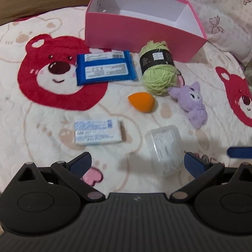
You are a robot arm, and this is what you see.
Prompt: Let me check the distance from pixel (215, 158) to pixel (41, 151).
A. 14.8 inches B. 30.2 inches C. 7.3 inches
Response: A. 14.8 inches

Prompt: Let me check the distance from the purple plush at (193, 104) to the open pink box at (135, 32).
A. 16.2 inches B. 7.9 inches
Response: B. 7.9 inches

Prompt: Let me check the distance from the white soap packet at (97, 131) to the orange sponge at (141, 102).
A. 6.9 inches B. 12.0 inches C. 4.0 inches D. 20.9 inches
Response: C. 4.0 inches

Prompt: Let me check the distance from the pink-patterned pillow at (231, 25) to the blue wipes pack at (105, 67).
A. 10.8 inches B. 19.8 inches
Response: B. 19.8 inches

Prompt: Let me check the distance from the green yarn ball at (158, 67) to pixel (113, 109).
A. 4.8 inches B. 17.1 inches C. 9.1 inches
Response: A. 4.8 inches

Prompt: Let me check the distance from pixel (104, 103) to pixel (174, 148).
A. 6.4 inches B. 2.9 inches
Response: A. 6.4 inches

